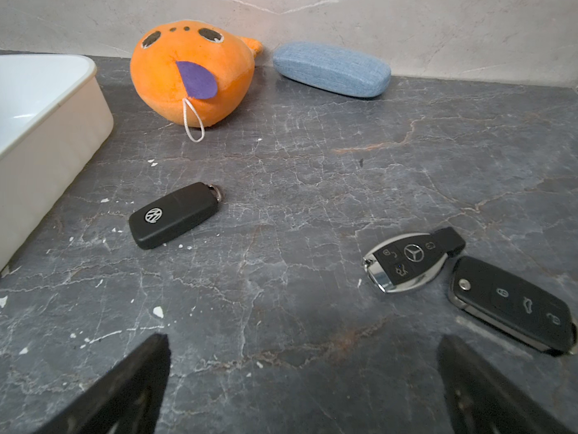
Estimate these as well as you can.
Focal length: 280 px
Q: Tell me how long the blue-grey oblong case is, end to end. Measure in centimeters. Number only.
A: 15.3
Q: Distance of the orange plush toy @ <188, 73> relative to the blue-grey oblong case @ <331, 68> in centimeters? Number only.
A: 16.2
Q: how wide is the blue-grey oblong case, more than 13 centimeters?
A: no
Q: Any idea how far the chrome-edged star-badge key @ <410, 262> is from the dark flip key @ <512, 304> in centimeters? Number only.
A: 6.0
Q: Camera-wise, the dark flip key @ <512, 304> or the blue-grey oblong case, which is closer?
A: dark flip key
